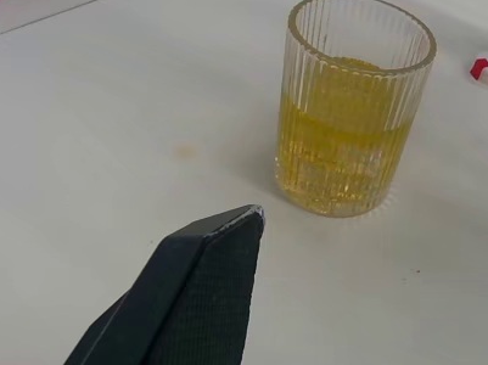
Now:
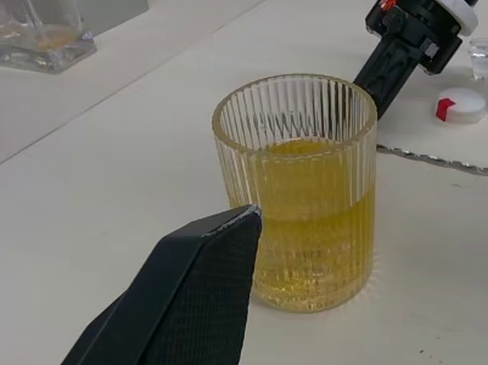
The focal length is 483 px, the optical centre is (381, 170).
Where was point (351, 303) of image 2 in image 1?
[363, 218]
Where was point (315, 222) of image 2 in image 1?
[357, 135]
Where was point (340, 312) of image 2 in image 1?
[352, 222]
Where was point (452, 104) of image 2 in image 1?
out of view
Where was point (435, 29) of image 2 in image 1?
moved
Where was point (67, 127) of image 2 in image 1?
out of view
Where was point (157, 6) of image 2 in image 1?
out of view
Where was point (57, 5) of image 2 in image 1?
out of view
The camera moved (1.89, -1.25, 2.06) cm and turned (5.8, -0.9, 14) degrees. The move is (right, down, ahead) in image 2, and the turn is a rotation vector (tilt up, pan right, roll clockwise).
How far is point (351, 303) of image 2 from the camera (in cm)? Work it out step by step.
Same point in image 1: (363, 218)
Lens distortion: small
With the camera's turn undone = (363, 218) rotated by (-5.8, 0.9, -14) degrees = (389, 270)
Shift in x = 389 − 351 = 38 px
Pixels from centre = 389 − 381 = 8 px
Depth = (focal length × move right − pixels from centre × move ahead) / shift = (483 × 1.89 − 8 × 2.06) / 38 = (912.87 − 16.48) / 38 = 896.39 / 38 = 23.6 cm
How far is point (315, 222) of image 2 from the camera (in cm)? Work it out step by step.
Same point in image 1: (357, 135)
Lens distortion: small
With the camera's turn undone = (357, 135) rotated by (-5.8, 0.9, -14) degrees = (363, 189)
Shift in x = 363 − 315 = 48 px
Pixels from centre = 363 − 381 = -18 px
Depth = (focal length × move right − pixels from centre × move ahead) / shift = (483 × 1.89 − (-18) × 2.06) / 48 = (912.87 − (-37.08)) / 48 = 949.95 / 48 = 19.8 cm
